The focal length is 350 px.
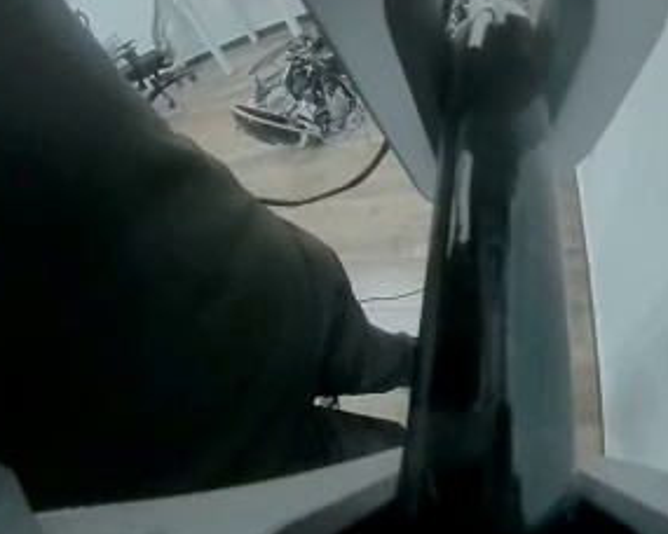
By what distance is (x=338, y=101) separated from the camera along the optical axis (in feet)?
6.243

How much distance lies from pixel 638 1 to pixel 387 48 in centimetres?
7.5

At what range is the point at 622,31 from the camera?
6.4 cm

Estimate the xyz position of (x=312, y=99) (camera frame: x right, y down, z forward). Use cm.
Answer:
(-15.8, -89.2, 193.0)

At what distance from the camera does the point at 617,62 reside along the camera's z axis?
0.232 ft

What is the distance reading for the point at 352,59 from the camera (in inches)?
4.33

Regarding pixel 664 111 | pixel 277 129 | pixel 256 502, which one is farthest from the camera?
pixel 277 129

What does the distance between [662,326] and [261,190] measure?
1949 millimetres

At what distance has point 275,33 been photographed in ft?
10.085

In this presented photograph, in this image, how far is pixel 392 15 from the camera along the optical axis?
0.095 meters

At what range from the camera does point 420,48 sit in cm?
10.6

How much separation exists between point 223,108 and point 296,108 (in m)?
1.041

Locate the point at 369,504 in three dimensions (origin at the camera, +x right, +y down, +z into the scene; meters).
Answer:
(0.004, 0.052, 0.072)

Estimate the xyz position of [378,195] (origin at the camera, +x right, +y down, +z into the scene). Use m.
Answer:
(0.185, -0.317, 1.595)

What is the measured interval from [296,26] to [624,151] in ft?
9.668

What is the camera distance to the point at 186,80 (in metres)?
3.589

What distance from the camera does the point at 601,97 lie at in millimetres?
81

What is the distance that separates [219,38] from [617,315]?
4.083 m

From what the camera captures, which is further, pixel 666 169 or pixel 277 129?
pixel 277 129

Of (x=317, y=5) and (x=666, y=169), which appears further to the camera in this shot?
(x=666, y=169)

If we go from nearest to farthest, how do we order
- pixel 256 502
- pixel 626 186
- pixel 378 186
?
pixel 256 502, pixel 626 186, pixel 378 186

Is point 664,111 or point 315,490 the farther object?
point 664,111

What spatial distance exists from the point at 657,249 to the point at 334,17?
48.5cm
